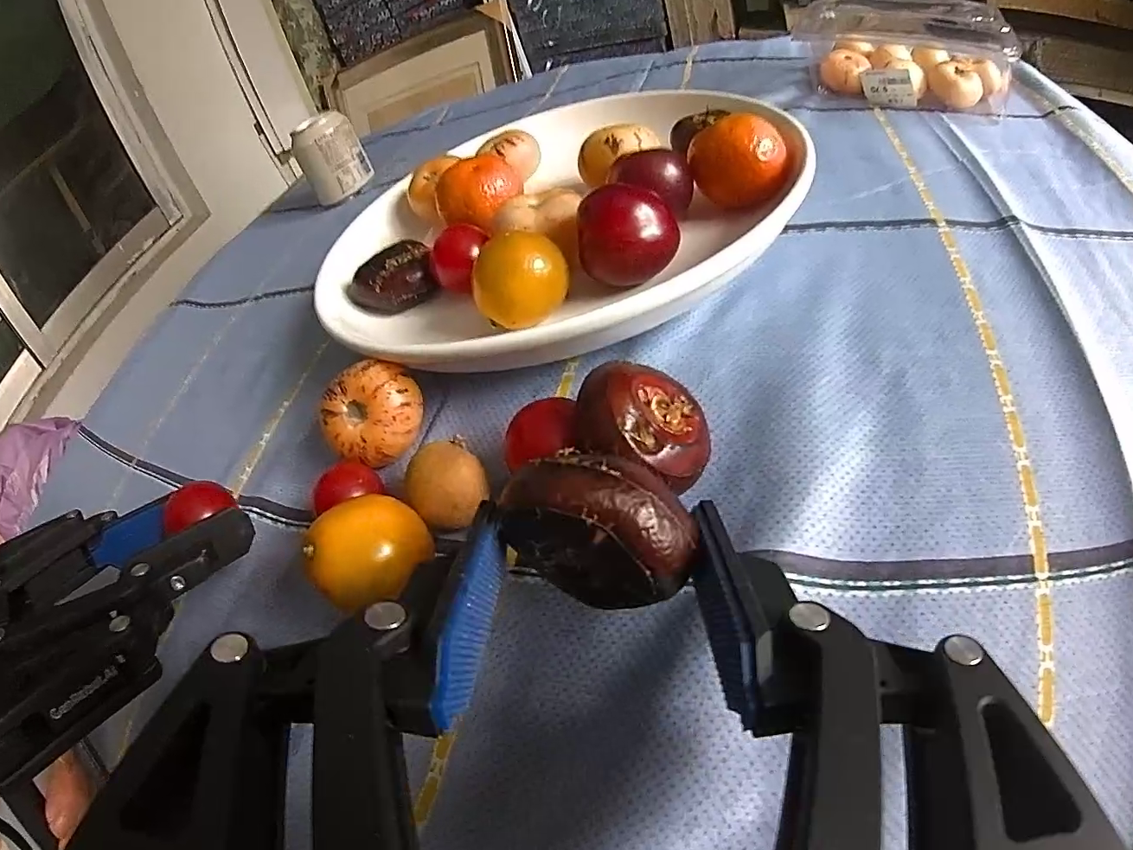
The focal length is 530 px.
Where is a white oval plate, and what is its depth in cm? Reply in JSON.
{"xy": [484, 348], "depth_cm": 16.2}
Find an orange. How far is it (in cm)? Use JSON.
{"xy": [739, 160], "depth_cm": 20.6}
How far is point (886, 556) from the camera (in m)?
0.120
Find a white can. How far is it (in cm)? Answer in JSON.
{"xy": [326, 148], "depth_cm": 42.2}
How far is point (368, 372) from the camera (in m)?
0.178
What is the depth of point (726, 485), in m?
0.148
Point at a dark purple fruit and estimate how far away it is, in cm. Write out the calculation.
Position in the image: (600, 527)
Opposite edges: (517, 471), (684, 582)
Size in pixels = sqrt((684 - 517)^2 + (582 - 471)^2) = 201 px
Real size: about 4.3 cm
Depth = focal length * real size / size in pixels = 530 * 4.3 / 201 = 11.3 cm
